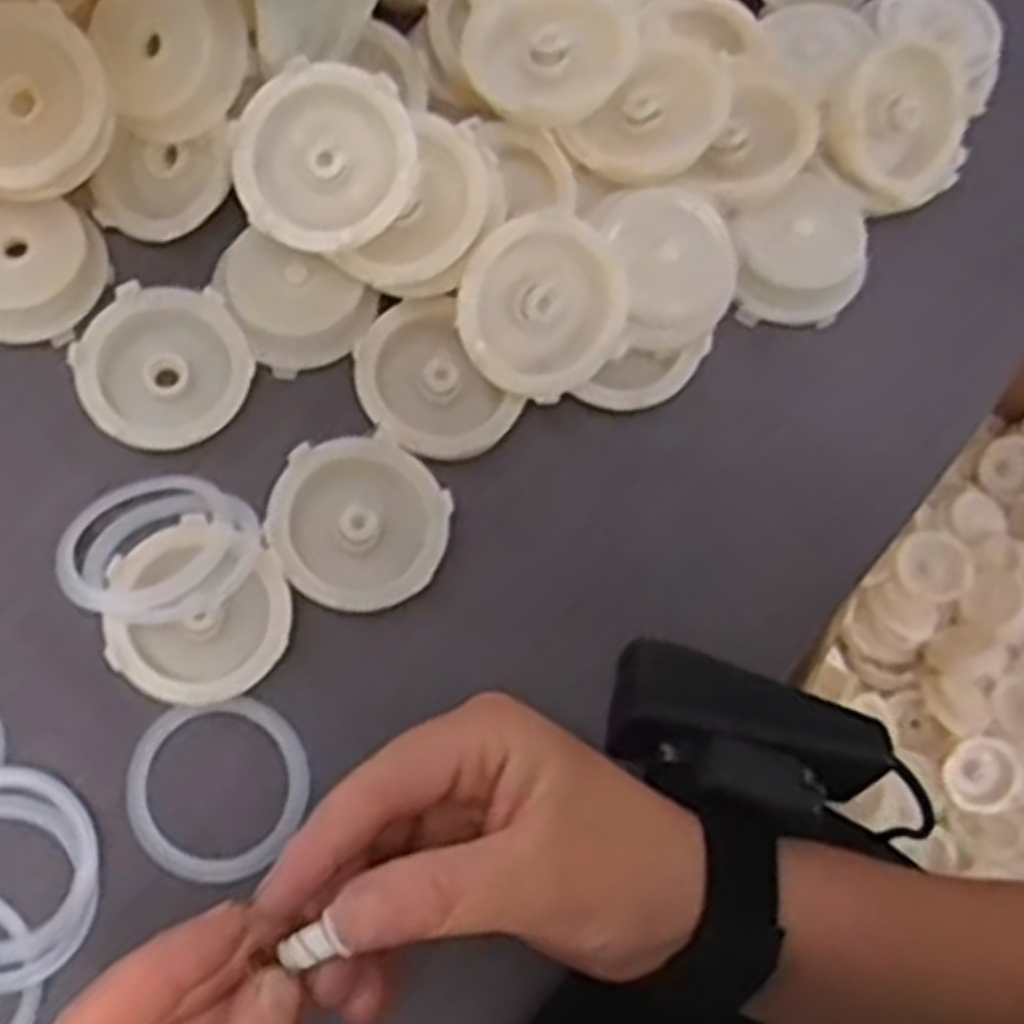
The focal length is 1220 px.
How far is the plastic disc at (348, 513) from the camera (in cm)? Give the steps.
Edges: (264, 523), (452, 523)
Real size ~ 5.7 cm
Size in the image = 452 - 264 = 188 px
Depth = focal length * real size / size in the image = 1220 * 5.7 / 188 = 37.0 cm
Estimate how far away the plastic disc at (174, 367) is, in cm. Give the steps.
Edges: (69, 364), (257, 364)
Real size ~ 6.0 cm
Size in the image = 257 - 69 = 188 px
Depth = focal length * real size / size in the image = 1220 * 6.0 / 188 = 38.9 cm
